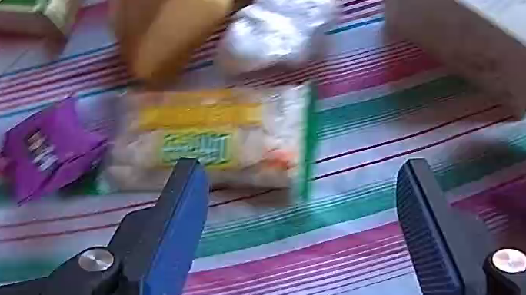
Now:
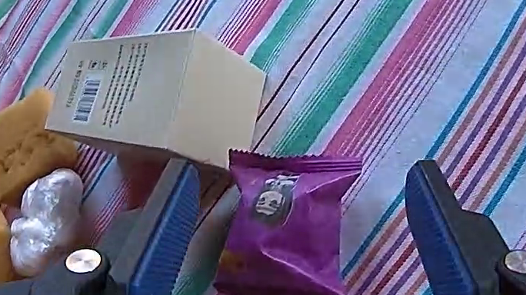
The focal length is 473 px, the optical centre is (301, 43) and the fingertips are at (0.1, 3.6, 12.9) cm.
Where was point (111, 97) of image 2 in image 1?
out of view
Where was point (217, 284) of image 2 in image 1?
[495, 190]
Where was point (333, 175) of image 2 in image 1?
out of view
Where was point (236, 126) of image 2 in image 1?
out of view
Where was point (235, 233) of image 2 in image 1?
out of view
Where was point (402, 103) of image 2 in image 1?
out of view
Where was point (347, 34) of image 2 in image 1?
out of view
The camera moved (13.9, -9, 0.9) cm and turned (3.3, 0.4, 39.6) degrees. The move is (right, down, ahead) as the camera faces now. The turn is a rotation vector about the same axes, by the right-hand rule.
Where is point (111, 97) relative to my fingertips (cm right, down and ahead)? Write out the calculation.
Match in image 1: out of view, so can't triangulate
Depth ≈ 19.7 cm
Right of the camera ≈ -8.4 cm
Down from the camera ≈ 2.4 cm
Offset = (right, down, depth) − fingertips = (-8.4, 2.4, 19.7) − (0.1, 3.6, 12.9) = (-8.5, -1.2, 6.8) cm
Would the fingertips close on that exact spot? no
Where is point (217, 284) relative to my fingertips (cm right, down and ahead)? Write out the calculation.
Match in image 1: (495, 190)
Lens distortion: too large to triangulate
Depth ≈ 16.2 cm
Right of the camera ≈ -3.2 cm
Down from the camera ≈ 9.2 cm
Offset = (right, down, depth) − fingertips = (-3.2, 9.2, 16.2) − (0.1, 3.6, 12.9) = (-3.3, 5.6, 3.3) cm
Would the fingertips close on that exact spot? no
